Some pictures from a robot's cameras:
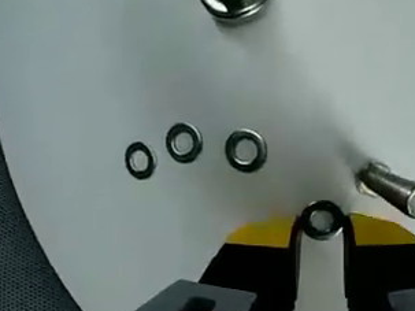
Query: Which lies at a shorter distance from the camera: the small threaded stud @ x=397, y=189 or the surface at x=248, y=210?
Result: the small threaded stud @ x=397, y=189
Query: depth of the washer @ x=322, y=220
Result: 123 mm
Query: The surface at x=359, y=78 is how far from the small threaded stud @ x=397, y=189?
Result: 66 mm
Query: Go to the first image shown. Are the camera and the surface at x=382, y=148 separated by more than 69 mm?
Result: yep
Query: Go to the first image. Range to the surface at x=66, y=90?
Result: 173 mm
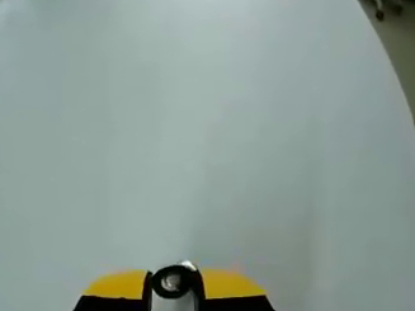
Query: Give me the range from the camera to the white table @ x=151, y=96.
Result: 236 mm
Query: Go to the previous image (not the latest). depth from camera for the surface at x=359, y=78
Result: 114 mm
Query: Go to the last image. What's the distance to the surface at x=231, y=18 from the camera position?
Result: 281 mm
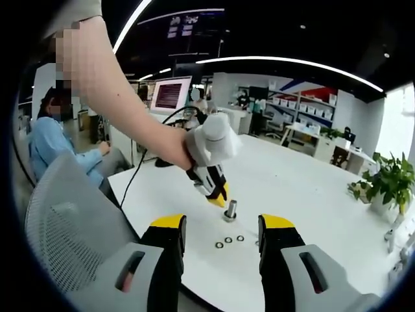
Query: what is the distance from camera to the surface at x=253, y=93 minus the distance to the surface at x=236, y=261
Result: 3717 mm
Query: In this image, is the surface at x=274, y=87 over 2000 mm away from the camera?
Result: yep
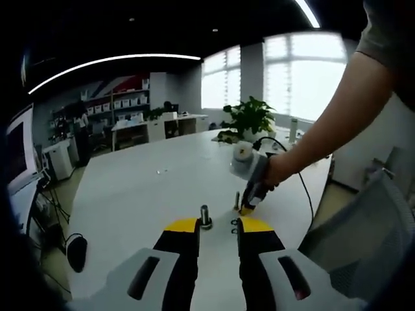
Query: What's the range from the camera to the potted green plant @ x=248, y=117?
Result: 989 mm
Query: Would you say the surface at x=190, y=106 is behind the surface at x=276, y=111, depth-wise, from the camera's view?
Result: yep
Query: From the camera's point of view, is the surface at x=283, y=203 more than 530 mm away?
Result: nope
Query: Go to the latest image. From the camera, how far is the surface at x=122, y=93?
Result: 3681 mm
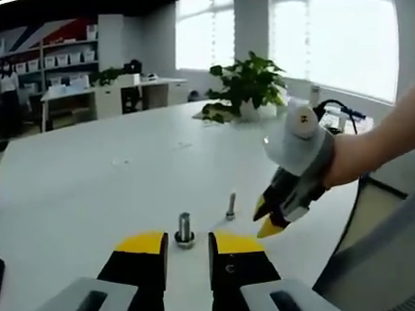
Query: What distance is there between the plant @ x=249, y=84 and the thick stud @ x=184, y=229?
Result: 839 mm
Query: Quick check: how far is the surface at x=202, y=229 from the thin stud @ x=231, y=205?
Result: 74 mm
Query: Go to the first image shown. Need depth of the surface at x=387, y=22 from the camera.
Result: 107 mm
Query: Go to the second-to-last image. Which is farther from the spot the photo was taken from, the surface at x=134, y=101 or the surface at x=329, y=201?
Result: the surface at x=134, y=101
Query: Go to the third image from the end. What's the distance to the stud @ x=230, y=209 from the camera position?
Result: 341 mm
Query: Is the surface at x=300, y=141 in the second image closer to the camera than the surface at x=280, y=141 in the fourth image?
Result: yep
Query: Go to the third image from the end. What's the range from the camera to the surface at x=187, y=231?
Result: 301 mm
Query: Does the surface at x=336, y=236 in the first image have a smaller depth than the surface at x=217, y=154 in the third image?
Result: yep
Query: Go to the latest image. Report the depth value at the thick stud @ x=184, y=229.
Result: 324 mm
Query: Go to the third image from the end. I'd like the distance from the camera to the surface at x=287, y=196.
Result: 477 mm
